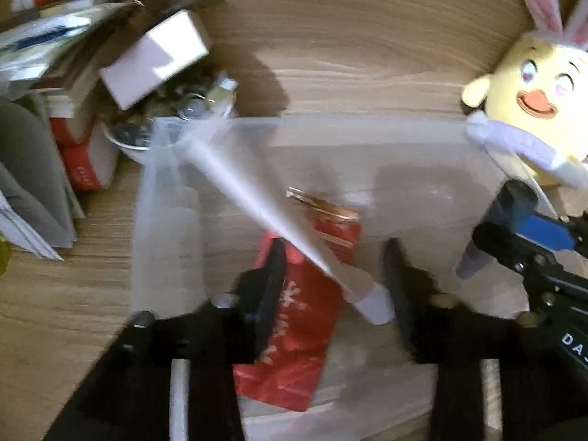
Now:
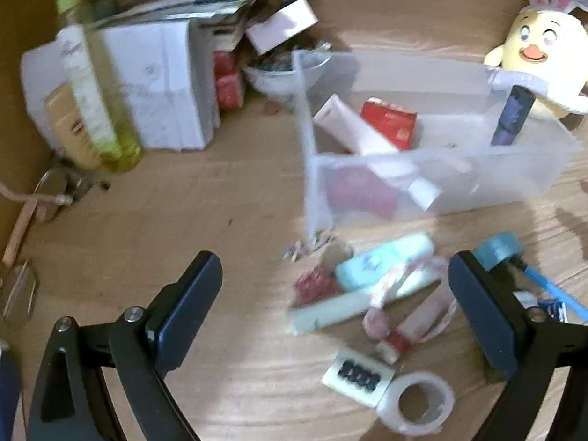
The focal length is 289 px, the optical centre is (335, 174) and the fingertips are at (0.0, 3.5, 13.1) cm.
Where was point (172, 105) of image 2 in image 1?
out of view
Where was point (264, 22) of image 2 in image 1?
[125, 57]
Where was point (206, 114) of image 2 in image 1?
[55, 209]
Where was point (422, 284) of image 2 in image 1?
out of view
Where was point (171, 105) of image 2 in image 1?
out of view
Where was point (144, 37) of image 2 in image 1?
out of view
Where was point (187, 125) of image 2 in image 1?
[20, 238]
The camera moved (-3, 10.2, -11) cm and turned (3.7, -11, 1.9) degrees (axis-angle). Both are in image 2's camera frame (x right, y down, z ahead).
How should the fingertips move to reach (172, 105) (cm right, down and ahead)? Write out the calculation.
In image 1: out of view, so can't triangulate
Depth ~ 22.7 cm
Right of the camera ~ -14.8 cm
Down from the camera ~ -6.3 cm
Offset = (right, down, depth) - fingertips = (-14.8, -6.3, 22.7) - (0.0, 3.5, 13.1) = (-14.8, -9.8, 9.6) cm
Between the fingers? no
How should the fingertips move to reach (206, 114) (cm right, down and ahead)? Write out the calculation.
In image 1: (55, 209)
Lens distortion: too large to triangulate
Depth ~ 25.9 cm
Right of the camera ~ -12.7 cm
Down from the camera ~ -5.8 cm
Offset = (right, down, depth) - fingertips = (-12.7, -5.8, 25.9) - (0.0, 3.5, 13.1) = (-12.7, -9.3, 12.8) cm
Between the fingers? no
